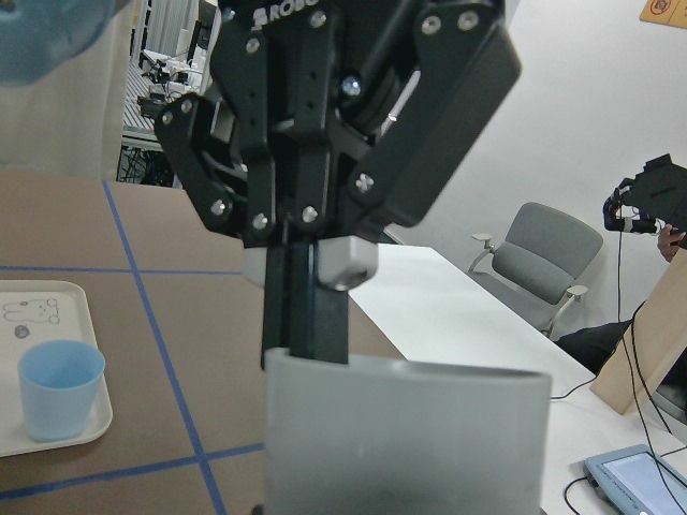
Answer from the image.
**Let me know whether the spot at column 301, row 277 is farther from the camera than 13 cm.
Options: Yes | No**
Yes

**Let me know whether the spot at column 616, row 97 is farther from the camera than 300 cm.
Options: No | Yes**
No

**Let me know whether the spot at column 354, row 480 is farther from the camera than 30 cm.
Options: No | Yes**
No

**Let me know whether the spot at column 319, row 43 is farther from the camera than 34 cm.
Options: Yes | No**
No

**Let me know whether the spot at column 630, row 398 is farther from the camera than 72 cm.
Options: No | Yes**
Yes

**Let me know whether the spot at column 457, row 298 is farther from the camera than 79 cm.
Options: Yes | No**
Yes

